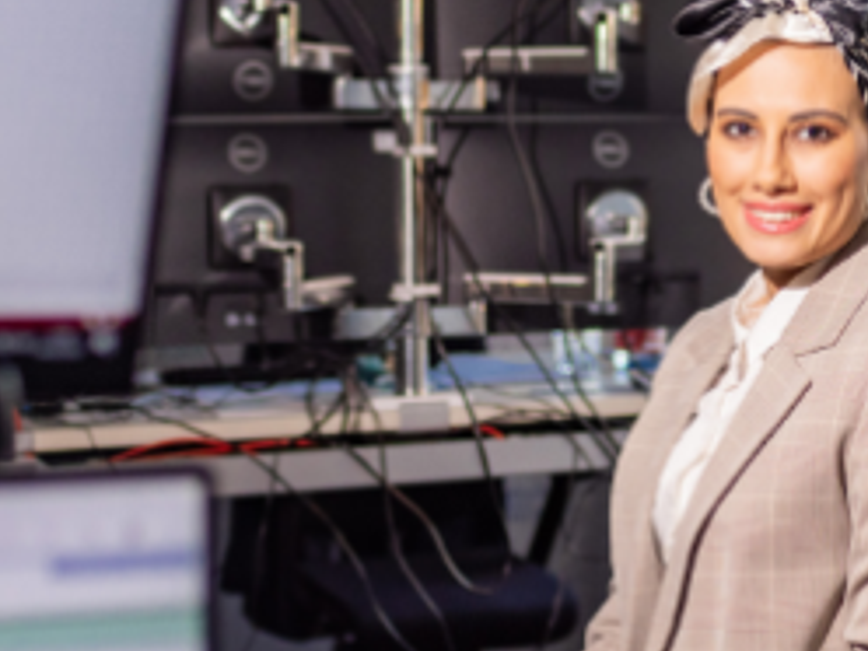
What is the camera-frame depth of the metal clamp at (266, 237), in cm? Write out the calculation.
Opposite edges: (225, 201), (334, 308)
True size across the line of sight ≈ 23.8 cm
Apparent size = sqrt((334 - 225)^2 + (308 - 201)^2) = 153 px
Focal length ≈ 2180 px
Depth = focal length * true size / apparent size = 2180 * 23.8 / 153 = 339.1 cm
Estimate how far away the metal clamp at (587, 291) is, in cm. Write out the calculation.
Opposite edges: (472, 298), (642, 197)
True size across the line of sight ≈ 32.3 cm
Apparent size = sqrt((642 - 472)^2 + (298 - 197)^2) = 198 px
Depth = focal length * true size / apparent size = 2180 * 32.3 / 198 = 355.6 cm
